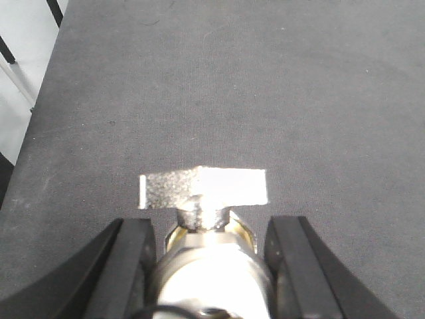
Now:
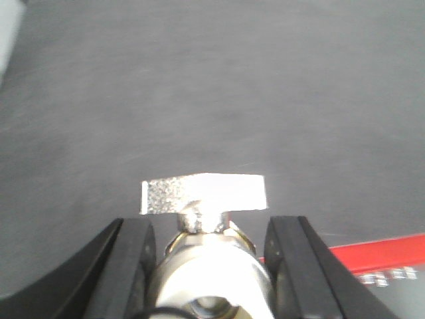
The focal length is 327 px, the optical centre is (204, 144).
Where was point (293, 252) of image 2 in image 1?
on the gripper
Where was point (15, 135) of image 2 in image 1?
[47, 166]
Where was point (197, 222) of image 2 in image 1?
moved
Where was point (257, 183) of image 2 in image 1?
moved
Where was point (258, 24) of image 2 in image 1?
[313, 61]
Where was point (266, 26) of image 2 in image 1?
[322, 64]
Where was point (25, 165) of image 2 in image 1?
[56, 204]
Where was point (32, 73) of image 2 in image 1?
[69, 95]
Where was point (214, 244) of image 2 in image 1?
moved
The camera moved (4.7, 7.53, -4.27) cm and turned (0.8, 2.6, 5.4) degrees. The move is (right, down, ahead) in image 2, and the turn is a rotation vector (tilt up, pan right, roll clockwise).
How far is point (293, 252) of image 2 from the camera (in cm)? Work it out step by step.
In image 1: it moves with the camera, so can't triangulate
Estimated depth: about 9.0 cm
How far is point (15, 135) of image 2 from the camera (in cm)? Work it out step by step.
In image 1: (47, 166)
Lens distortion: small
Without the rotation = (47, 166) rotated by (-0.8, -2.6, -5.4) degrees = (31, 187)
Disparity in y = 187 - 135 = 52 px
Pixels from centre = 187 - 144 = 43 px
Depth = (focal length * move down - pixels from centre * move ahead) / disparity = (327 * 7.53 - 43 * (-4.27)) / 52 = (2462.31 - (-183.61)) / 52 = 2645.92 / 52 = 50.9 cm
